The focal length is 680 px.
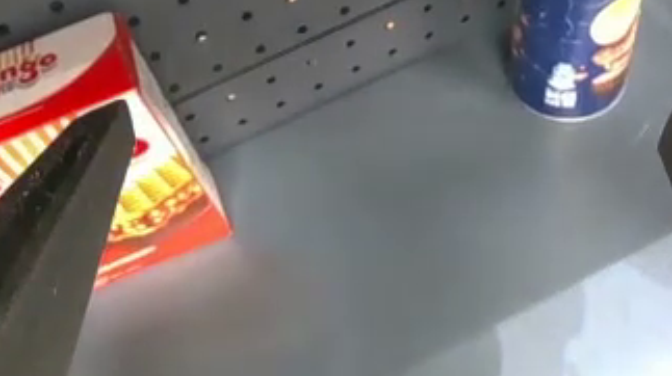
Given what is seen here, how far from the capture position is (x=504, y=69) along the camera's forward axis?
379mm

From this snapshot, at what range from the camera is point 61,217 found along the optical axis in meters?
0.094

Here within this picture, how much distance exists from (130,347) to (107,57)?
0.494ft

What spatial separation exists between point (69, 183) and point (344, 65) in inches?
11.29

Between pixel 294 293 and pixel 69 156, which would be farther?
pixel 294 293

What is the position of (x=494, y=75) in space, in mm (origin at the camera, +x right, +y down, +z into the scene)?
(89, -63, 379)

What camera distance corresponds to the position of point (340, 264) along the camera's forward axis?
0.348 metres

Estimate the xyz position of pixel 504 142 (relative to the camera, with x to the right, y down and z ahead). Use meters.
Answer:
(0.091, -0.025, 0.364)

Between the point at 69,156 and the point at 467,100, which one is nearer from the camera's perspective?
the point at 69,156

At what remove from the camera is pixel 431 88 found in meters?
0.381

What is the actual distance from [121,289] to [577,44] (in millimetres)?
267

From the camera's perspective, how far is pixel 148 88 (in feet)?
0.943

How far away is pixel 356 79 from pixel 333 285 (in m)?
0.118

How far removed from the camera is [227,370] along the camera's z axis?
1.082ft

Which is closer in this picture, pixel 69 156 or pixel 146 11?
pixel 69 156

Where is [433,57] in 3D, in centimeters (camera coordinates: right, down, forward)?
(5.7, -7.6, 39.1)

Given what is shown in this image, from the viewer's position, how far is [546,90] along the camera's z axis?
35.6 centimetres

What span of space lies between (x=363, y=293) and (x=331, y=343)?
1.14 inches

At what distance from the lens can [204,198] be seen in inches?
13.57

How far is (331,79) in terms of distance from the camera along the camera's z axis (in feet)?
1.267

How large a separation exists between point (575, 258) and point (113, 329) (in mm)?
236
